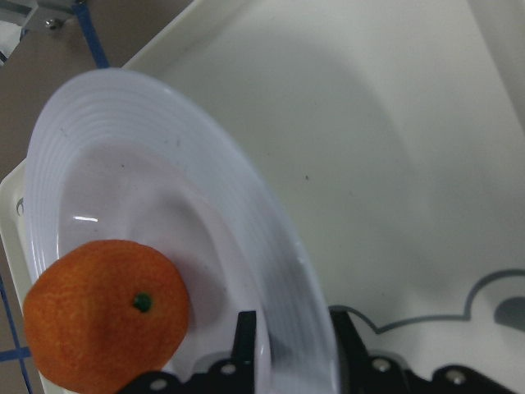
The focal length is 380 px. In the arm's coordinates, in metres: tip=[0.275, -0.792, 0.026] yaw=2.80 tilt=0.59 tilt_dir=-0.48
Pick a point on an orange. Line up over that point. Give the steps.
Orange: pixel (107, 309)
Going straight down, the gripper lands at: (292, 334)
Gap right in the image ≈ -0.052 m
Gap up in the image ≈ 0.017 m
Image right, in the arm's axes = (cos(yaw), sin(yaw)) = (cos(2.80), sin(2.80)) = (-0.942, 0.335)
Image up, in the arm's axes = (-sin(yaw), cos(yaw)) = (-0.335, -0.942)
Move = gap right × image right + gap up × image up = -0.052 × (-0.942, 0.335) + 0.017 × (-0.335, -0.942) = (0.043, -0.033) m
Goal = tip + move = (0.275, -0.792) + (0.043, -0.033) = (0.318, -0.825) m
Distance to move = √(0.043² + (-0.033)²) = 0.054 m
Already lined up (within 0.02 m)? 0.054 ≥ 0.02, so no
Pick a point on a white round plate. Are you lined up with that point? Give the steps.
White round plate: pixel (130, 163)
Going straight down, the gripper lands at: (292, 334)
Gap right in the image ≈ -0.059 m
Gap up in the image ≈ 0.073 m
Image right, in the arm's axes = (cos(yaw), sin(yaw)) = (cos(2.80), sin(2.80)) = (-0.942, 0.335)
Image up, in the arm's axes = (-sin(yaw), cos(yaw)) = (-0.335, -0.942)
Move = gap right × image right + gap up × image up = -0.059 × (-0.942, 0.335) + 0.073 × (-0.335, -0.942) = (0.031, -0.089) m
Goal = tip + move = (0.275, -0.792) + (0.031, -0.089) = (0.306, -0.881) m
Distance to move = √(0.031² + (-0.089)²) = 0.094 m
Lined up (within 0.02 m)? 0.094 ≥ 0.02, so no
